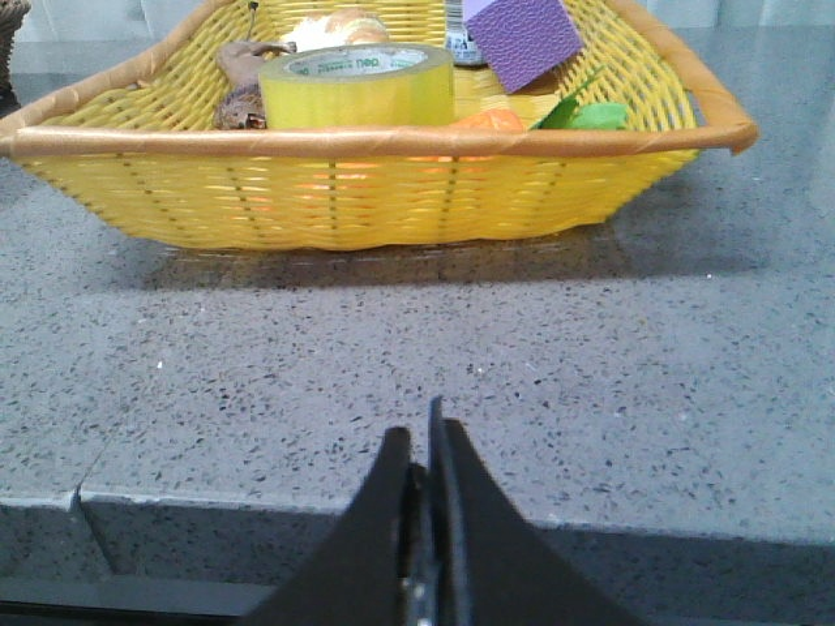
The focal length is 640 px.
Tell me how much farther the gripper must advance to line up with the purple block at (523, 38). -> Around 36.7 cm.
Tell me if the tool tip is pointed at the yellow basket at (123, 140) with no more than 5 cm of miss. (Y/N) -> N.
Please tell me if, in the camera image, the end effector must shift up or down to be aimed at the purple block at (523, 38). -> Up.
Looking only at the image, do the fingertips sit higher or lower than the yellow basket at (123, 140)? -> Lower.
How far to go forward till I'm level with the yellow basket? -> Around 14.8 cm.
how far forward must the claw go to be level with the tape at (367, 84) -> Around 23.0 cm.
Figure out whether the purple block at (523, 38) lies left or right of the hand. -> Right.
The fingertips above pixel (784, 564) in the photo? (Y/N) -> Y.
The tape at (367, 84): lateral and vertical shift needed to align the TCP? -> Left: 2.7 cm, then up: 5.8 cm.
